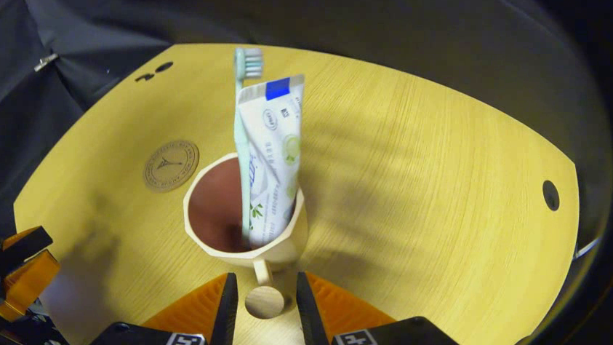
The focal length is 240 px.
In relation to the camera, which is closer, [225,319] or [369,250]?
[225,319]

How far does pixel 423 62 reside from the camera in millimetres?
335

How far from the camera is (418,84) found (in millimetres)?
362

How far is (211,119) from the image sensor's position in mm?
340

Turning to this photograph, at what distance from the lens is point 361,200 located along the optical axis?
0.806 feet

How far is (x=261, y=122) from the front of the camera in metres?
0.105

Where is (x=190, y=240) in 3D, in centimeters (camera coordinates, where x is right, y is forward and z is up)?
(-12.5, 22.5, -8.7)

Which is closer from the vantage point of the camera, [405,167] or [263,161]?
[263,161]

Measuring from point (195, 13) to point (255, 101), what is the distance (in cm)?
56.4

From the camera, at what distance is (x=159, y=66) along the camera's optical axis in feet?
1.730

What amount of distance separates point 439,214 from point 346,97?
236 mm

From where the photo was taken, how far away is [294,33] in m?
0.404

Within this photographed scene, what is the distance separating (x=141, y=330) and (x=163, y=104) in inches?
18.44

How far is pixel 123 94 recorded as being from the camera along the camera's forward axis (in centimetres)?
46.4

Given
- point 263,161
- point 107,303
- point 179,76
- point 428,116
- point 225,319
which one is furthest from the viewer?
point 179,76

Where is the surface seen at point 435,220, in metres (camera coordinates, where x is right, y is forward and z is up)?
(0.145, 0.224, -0.058)

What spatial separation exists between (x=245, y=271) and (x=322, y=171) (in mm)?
150

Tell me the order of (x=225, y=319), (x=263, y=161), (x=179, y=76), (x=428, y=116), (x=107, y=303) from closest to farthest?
(x=225, y=319) → (x=263, y=161) → (x=107, y=303) → (x=428, y=116) → (x=179, y=76)

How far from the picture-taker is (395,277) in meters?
0.193

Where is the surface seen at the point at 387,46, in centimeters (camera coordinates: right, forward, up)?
(15.7, 34.1, 24.7)

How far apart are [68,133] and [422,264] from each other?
886 mm

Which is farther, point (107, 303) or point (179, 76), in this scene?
point (179, 76)

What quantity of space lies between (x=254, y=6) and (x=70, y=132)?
0.655 m
